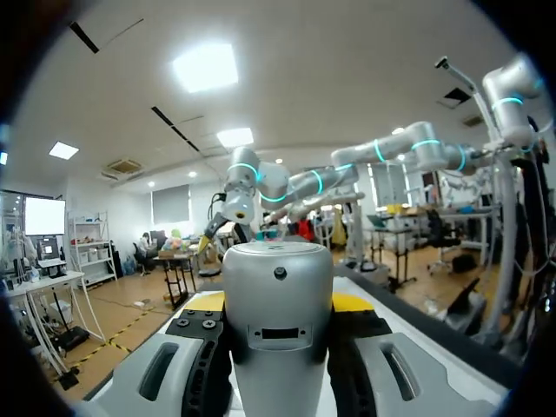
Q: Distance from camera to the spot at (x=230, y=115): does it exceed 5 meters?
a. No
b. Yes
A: a
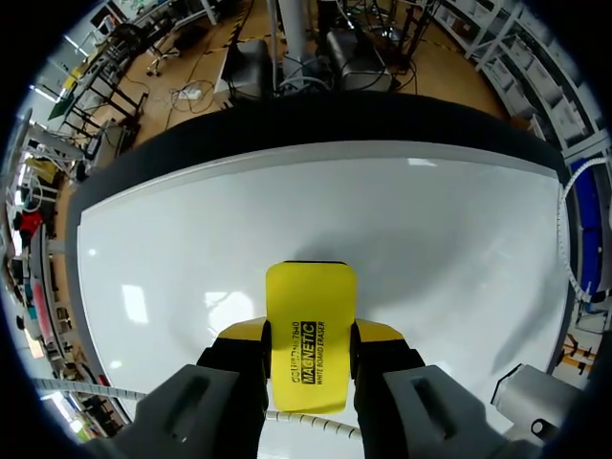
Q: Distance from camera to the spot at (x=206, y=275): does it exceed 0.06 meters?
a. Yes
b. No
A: a
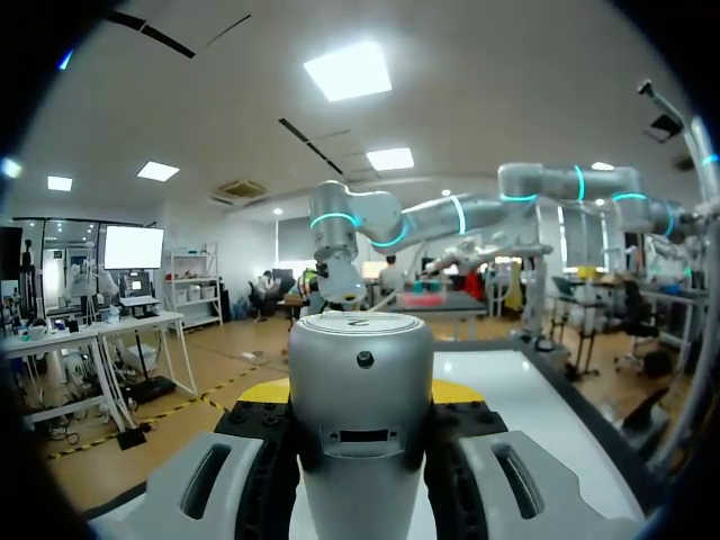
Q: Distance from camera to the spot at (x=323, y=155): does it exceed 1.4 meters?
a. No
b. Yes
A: b
